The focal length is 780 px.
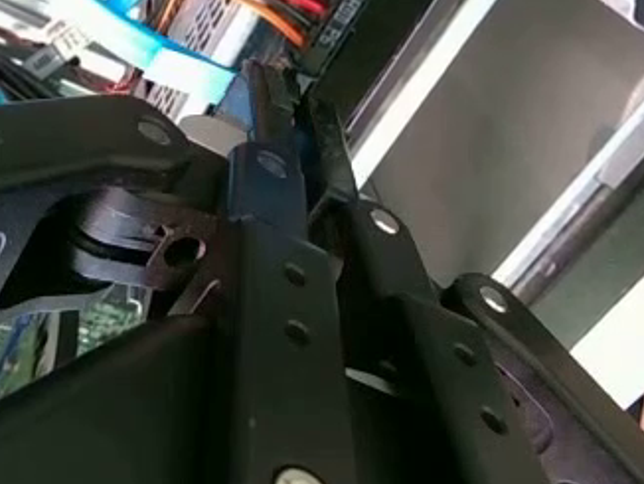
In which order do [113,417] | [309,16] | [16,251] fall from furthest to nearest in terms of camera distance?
1. [309,16]
2. [16,251]
3. [113,417]

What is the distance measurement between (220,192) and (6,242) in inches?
1.33

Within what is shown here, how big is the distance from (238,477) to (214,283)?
0.111ft

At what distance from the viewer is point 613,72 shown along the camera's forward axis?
0.649 feet

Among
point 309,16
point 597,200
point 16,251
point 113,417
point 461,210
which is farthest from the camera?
point 461,210

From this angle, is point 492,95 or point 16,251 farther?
point 492,95

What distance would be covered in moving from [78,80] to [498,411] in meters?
0.224

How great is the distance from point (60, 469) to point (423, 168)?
21.8 centimetres

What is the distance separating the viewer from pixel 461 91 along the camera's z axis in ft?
0.868

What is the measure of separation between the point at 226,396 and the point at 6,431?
0.065 feet

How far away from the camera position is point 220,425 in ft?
0.237

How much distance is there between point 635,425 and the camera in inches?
4.28

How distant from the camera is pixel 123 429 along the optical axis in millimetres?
72

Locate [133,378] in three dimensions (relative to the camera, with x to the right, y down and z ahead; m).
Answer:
(-0.019, 0.014, 0.078)

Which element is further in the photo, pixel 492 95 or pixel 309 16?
pixel 492 95

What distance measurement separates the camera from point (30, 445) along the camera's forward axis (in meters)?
0.066

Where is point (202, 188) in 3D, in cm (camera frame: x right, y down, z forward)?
(-1.8, -0.8, 11.4)

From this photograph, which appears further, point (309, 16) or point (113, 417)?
point (309, 16)

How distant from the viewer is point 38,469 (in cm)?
6.4

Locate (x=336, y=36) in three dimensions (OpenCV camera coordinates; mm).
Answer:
(3, -40, 149)

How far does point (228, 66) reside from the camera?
164 mm

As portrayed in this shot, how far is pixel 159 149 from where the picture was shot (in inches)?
4.29

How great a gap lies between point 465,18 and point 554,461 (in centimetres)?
9.1
